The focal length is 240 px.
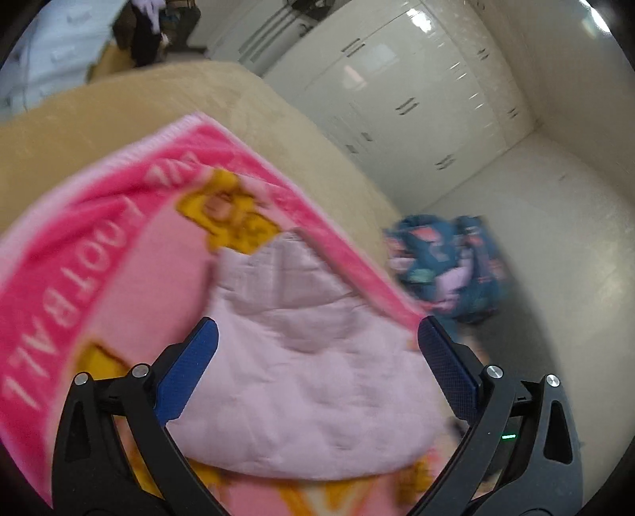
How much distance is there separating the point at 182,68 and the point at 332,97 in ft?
5.89

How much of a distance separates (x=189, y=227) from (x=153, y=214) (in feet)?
0.20

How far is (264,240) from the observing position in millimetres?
460

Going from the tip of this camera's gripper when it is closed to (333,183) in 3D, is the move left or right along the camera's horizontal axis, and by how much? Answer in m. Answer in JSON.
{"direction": "right", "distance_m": 0.071}

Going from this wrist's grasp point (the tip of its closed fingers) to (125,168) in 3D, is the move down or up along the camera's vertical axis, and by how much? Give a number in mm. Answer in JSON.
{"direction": "up", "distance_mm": 155}

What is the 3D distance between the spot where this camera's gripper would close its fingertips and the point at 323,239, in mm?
512

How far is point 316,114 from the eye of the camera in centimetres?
214.2

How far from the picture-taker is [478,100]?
5.959ft

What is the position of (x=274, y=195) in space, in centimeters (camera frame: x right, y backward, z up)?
(-9.7, -54.4, 13.0)

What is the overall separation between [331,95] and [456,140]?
4.774ft

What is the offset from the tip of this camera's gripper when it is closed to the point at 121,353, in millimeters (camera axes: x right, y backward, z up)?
(-206, -48, -71)

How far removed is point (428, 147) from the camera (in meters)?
2.29

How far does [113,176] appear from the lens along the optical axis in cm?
23.7

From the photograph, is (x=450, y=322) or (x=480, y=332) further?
(x=480, y=332)

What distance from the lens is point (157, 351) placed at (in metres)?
0.21

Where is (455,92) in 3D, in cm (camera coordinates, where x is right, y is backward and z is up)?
(142.6, -181.7, 165.2)

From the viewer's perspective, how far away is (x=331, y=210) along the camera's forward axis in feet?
2.77

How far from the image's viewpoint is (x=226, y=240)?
1.259ft

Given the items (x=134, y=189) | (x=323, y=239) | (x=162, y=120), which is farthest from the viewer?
(x=323, y=239)

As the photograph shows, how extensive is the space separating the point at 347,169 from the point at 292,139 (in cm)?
51.0

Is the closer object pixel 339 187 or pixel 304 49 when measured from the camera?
pixel 339 187

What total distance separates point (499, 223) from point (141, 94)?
105.42 inches

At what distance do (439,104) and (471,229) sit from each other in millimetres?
1569

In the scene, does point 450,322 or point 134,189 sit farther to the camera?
point 450,322

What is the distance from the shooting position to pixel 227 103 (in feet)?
2.18

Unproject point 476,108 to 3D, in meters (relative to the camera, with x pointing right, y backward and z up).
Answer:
(1.733, -1.881, 1.570)

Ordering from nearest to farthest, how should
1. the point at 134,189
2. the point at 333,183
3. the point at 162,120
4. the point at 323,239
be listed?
1. the point at 134,189
2. the point at 162,120
3. the point at 323,239
4. the point at 333,183
